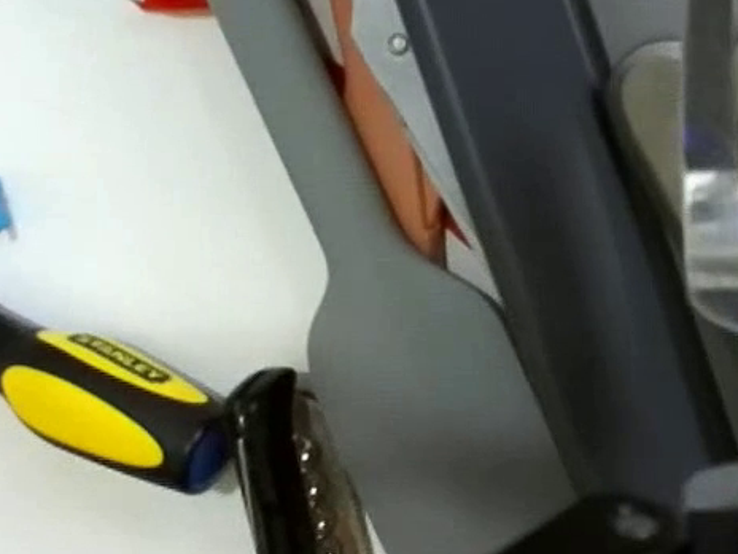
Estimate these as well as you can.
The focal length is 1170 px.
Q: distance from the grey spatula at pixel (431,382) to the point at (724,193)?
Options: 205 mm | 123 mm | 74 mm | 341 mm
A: 123 mm
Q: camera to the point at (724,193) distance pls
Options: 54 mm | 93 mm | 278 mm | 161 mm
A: 161 mm
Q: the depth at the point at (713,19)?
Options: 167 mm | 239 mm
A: 167 mm
